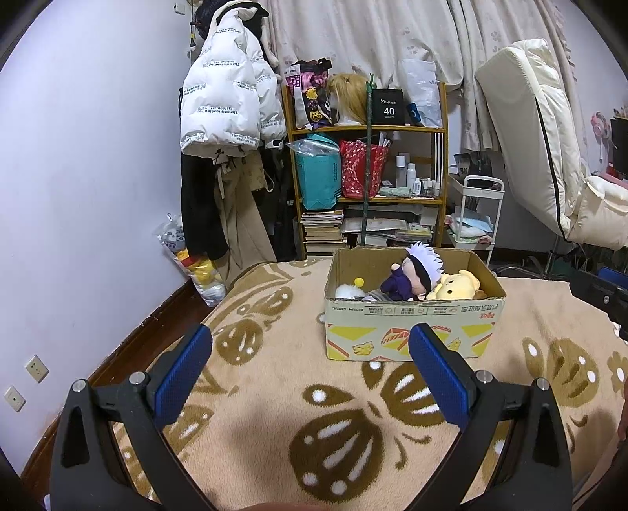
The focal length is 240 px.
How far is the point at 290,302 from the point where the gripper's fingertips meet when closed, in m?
0.33

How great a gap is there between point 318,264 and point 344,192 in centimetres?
56.7

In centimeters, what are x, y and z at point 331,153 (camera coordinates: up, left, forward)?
(42.1, -8.4, 92.9)

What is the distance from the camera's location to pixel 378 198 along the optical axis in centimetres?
102.0

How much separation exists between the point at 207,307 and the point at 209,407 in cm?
102.0

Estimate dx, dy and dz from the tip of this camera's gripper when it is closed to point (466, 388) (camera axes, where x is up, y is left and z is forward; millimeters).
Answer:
(-8, -51, -73)

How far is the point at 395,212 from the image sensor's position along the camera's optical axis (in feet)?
3.63

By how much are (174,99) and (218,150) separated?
594 mm

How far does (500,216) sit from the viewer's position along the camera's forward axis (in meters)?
1.12

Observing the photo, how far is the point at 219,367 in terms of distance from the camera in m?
0.34

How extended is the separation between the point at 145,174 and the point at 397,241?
124.6 cm

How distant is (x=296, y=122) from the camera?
946 mm

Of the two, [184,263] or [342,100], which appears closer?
[342,100]

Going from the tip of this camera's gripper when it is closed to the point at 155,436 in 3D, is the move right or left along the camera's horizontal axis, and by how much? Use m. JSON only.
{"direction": "left", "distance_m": 0.040}

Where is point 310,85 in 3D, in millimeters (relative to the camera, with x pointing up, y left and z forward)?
(705, 0, 821)

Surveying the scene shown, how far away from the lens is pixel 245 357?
0.35 m

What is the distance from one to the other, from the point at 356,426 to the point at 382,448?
0.04 m

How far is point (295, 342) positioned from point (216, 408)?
0.16 meters

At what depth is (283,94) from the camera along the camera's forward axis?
2.844ft

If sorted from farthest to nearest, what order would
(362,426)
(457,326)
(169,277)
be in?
1. (169,277)
2. (457,326)
3. (362,426)

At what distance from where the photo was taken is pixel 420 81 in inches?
29.38

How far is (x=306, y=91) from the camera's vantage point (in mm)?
829

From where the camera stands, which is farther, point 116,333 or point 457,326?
point 116,333

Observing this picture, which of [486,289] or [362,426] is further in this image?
[486,289]

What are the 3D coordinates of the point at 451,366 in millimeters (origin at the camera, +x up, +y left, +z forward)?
(-39, -50, 69)

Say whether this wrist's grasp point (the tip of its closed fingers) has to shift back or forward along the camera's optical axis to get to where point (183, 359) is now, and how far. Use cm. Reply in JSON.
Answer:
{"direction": "back", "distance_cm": 5.6}

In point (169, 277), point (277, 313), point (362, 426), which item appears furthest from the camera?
point (169, 277)
